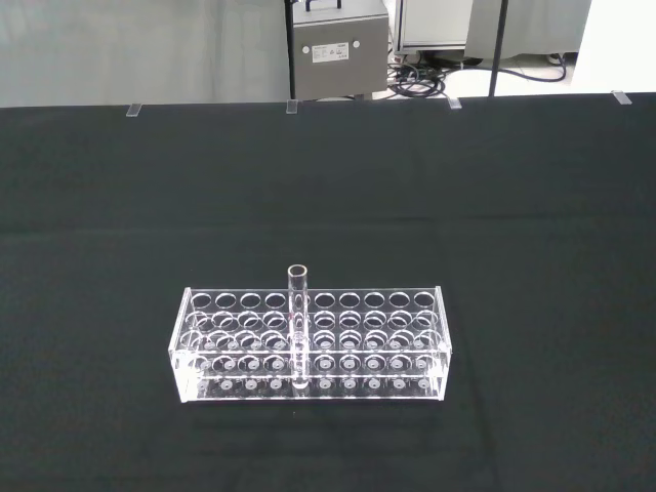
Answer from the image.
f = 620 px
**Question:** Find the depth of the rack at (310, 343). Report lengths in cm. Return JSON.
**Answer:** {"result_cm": 59.7}

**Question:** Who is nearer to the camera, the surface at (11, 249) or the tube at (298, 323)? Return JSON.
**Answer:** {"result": "tube at (298, 323)"}

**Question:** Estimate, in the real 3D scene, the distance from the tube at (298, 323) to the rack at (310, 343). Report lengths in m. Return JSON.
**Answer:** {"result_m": 0.035}

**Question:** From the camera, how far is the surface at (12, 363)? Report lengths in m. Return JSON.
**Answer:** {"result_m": 0.635}

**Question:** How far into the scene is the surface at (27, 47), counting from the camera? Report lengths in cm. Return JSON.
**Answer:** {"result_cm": 176.7}

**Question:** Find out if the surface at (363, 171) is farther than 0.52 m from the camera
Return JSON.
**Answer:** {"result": true}

